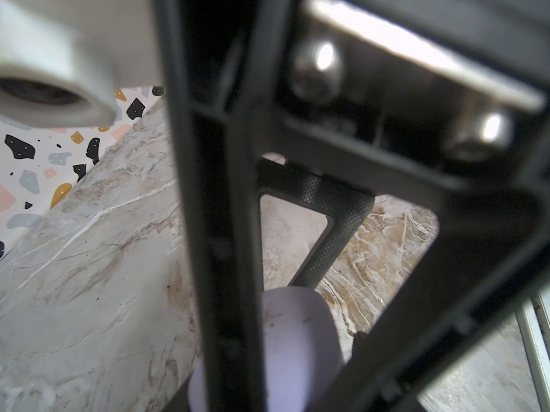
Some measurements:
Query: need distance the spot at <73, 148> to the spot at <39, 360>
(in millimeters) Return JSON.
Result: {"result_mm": 391}
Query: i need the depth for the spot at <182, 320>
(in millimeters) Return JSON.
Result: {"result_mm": 280}
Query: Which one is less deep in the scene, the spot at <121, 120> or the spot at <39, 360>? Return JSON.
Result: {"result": "spot at <39, 360>"}
